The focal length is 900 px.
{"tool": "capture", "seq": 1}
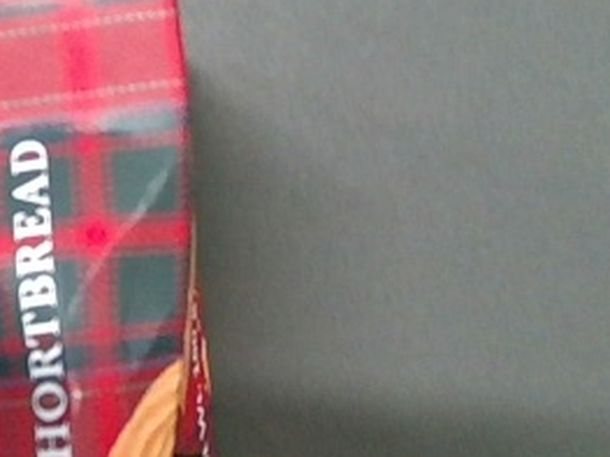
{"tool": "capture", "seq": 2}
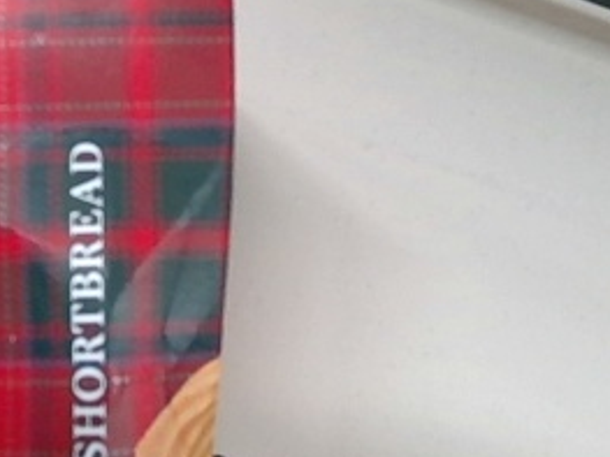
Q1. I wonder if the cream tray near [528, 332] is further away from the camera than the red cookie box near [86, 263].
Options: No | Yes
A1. Yes

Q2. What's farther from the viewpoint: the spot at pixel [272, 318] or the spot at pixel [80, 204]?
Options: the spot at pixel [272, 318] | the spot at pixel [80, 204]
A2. the spot at pixel [272, 318]

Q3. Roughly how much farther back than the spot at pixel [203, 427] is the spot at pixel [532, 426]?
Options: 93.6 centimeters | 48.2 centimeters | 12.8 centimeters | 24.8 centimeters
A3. 12.8 centimeters

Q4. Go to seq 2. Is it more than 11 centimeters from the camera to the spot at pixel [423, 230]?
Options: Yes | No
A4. Yes

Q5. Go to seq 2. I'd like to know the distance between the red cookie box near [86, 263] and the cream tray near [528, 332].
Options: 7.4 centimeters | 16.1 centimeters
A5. 16.1 centimeters

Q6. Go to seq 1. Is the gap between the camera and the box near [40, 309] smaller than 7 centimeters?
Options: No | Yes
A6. No

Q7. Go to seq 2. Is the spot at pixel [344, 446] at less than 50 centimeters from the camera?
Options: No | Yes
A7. Yes

